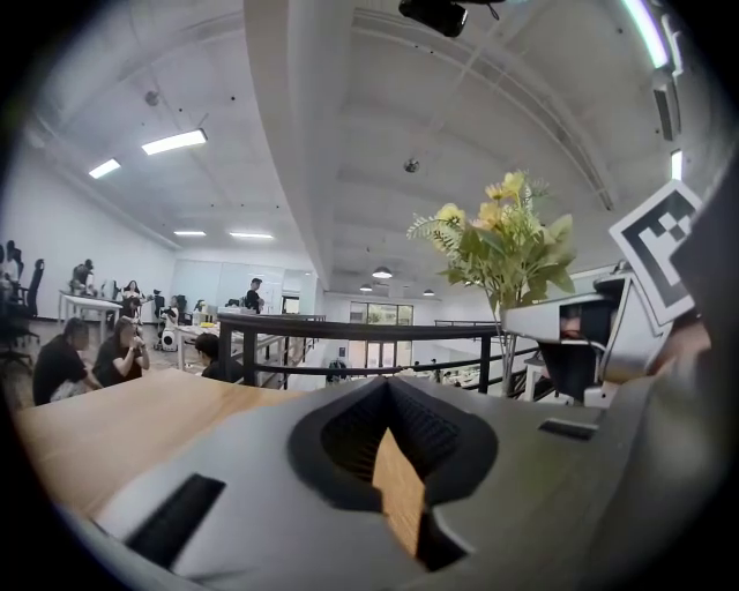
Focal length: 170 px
Relative to the camera, pixel (435, 180) is deeper than pixel (517, 315) by 9 feet.
From where the picture was taken, pixel (268, 189) is about 10 feet away.
The photo places pixel (417, 344) at a depth of 20 feet.
From where the picture was taken, pixel (228, 234) is about 14 feet away.
Relative to the camera, pixel (419, 357) sits at a depth of 19 feet.
The camera's distance to pixel (296, 159) comes out to 3 feet.
